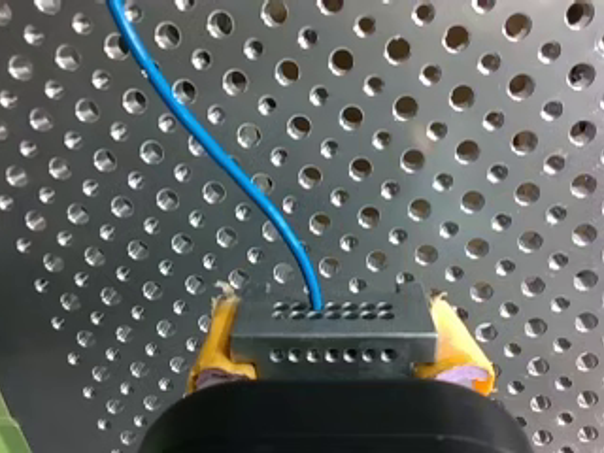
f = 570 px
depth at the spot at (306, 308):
12 cm
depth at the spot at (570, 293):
23 cm
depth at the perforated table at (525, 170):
21 cm
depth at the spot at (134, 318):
26 cm
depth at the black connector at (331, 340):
11 cm
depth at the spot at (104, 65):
22 cm
